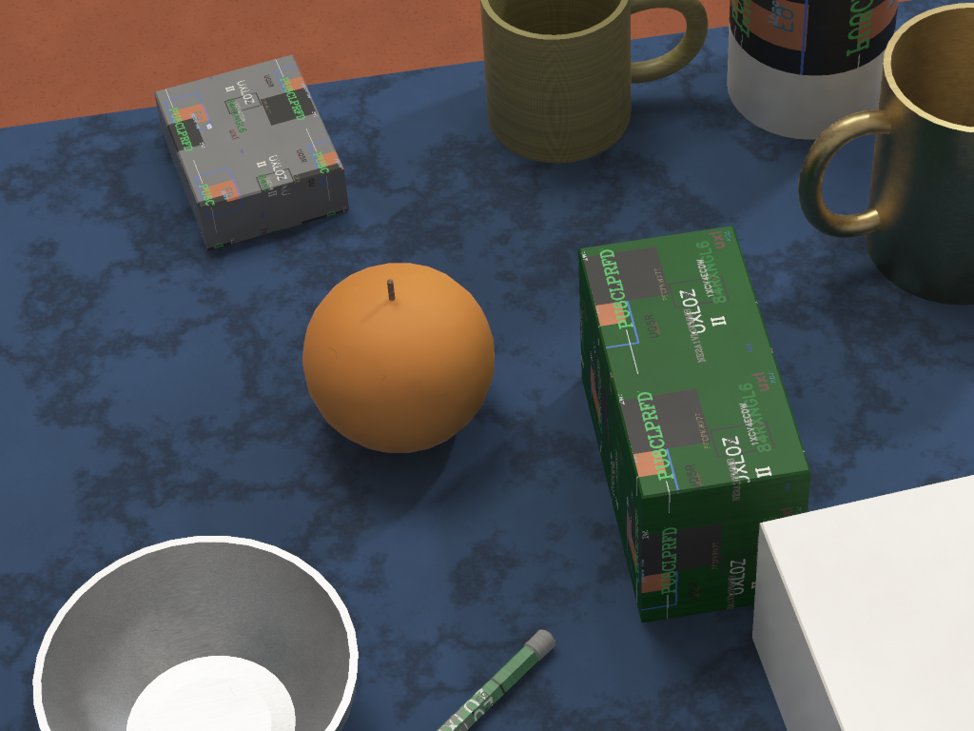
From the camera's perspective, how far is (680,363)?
92.0cm

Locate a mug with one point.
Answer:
(571, 72)

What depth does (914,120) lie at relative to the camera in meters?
0.976

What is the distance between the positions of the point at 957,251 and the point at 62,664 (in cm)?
40.9

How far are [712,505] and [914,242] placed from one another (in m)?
0.196

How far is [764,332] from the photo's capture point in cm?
92.8

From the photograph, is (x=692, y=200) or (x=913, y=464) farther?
(x=692, y=200)

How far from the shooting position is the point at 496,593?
0.954 m

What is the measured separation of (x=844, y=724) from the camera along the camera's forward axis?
2.689 ft

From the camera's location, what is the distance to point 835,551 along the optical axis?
0.867 meters

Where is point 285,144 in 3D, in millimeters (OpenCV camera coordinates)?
(-91, -100, 1086)

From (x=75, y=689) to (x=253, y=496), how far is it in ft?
0.407

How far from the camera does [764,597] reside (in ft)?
2.942

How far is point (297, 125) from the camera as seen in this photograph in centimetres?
109.4

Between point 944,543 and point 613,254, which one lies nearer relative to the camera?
point 944,543

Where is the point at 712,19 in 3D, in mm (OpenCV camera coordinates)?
(207, -317, 2201)

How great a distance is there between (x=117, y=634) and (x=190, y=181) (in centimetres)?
23.8

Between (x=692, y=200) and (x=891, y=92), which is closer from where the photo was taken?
(x=891, y=92)
